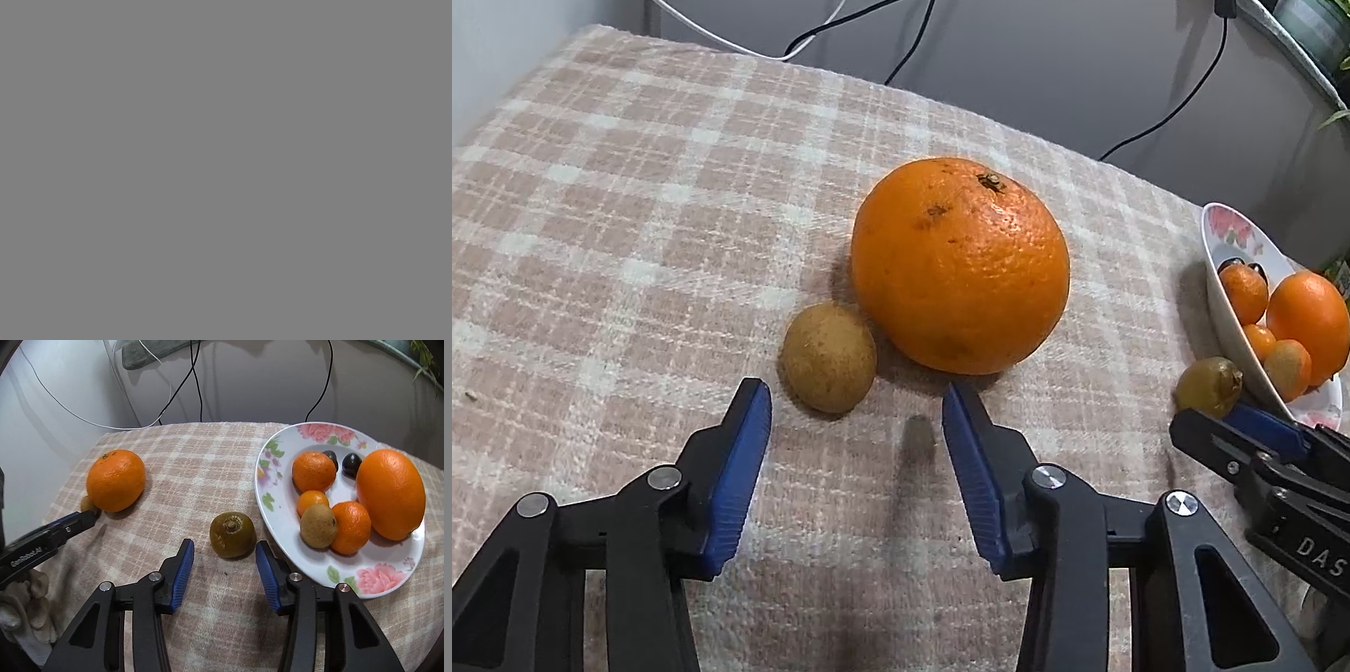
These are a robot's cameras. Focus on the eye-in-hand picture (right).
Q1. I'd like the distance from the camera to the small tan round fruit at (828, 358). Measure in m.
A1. Approximately 0.119 meters.

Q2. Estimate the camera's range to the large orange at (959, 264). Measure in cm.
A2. I'd estimate 11.8 centimeters.

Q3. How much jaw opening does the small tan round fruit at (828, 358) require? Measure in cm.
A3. Around 2.7 centimeters, I'd say.

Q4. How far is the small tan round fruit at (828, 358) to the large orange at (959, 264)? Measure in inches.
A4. 1.7 inches or so.

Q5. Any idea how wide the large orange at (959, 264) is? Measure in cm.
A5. Around 7.0 centimeters across.

